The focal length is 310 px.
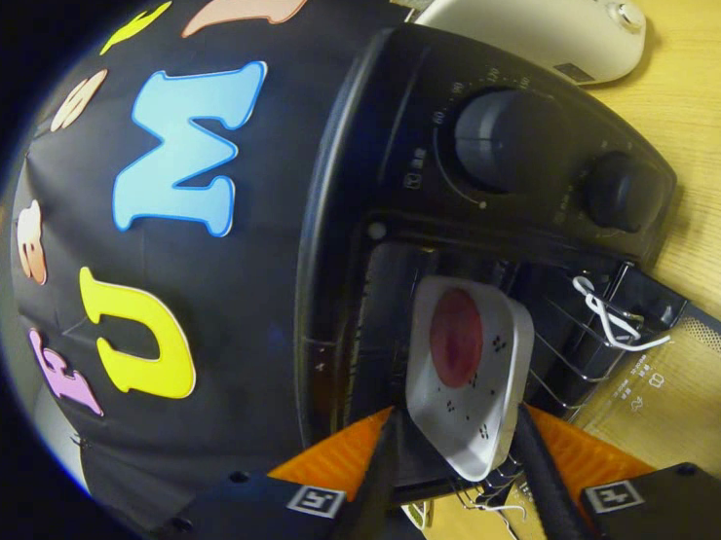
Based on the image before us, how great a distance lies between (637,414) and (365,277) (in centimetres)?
19.9

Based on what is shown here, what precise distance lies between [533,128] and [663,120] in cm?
17.7

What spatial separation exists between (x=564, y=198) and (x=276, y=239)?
1.624ft

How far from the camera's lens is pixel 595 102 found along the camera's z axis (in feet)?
0.262

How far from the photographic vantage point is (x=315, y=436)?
5.17 inches

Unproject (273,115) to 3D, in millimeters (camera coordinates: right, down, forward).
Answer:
(-180, -305, 476)

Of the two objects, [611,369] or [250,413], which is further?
[250,413]

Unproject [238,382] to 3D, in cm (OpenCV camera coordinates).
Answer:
(-28.1, 26.0, 59.3)

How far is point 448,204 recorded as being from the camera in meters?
0.094

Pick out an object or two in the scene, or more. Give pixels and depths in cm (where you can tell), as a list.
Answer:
- cream pop-up toaster (542, 14)
- white square plate (478, 408)
- black toaster oven (405, 130): 8.0 cm
- wire rack (566, 354)
- white cord (612, 324)

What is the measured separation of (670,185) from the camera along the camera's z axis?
10.2cm

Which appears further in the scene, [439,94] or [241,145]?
[241,145]

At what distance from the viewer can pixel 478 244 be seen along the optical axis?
10.4 cm

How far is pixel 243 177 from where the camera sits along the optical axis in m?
0.502

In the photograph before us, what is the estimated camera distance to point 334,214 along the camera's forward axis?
0.290 ft

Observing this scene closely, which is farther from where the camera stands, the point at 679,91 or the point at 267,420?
the point at 267,420

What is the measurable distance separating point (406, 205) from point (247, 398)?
0.672 meters

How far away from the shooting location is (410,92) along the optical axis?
0.074 m
